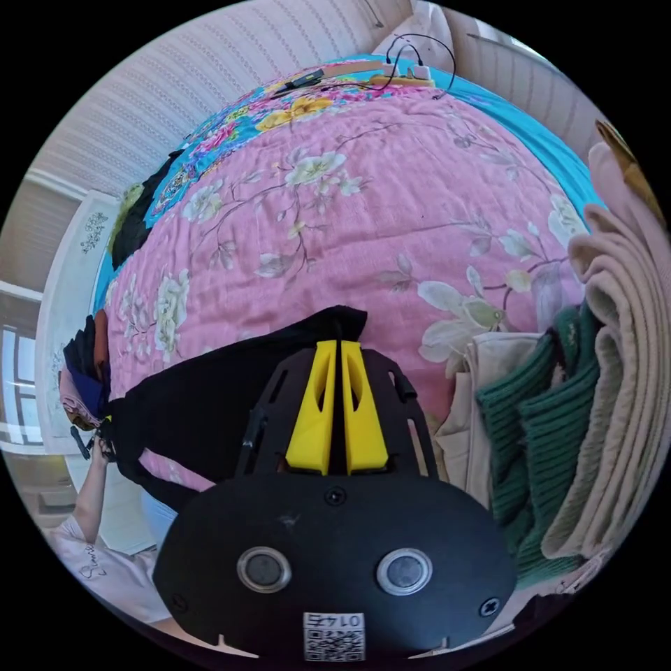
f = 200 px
Query: I want the depth gap: how far behind the surface at (391, 442) is the surface at (229, 417)? Give it in metres. Leave out the unit.
Result: 0.140
Query: Quick one: the surface at (352, 188) or the surface at (422, 296), which is farther out from the camera?
Result: surface at (352, 188)
Query: how far apart the surface at (483, 460) and the surface at (422, 296)
Give it in metres. Leave out the unit.
Result: 0.149
Query: How far is the surface at (435, 249) from where the picture was taken? Give it in metres. Leave out the unit.
Result: 0.165
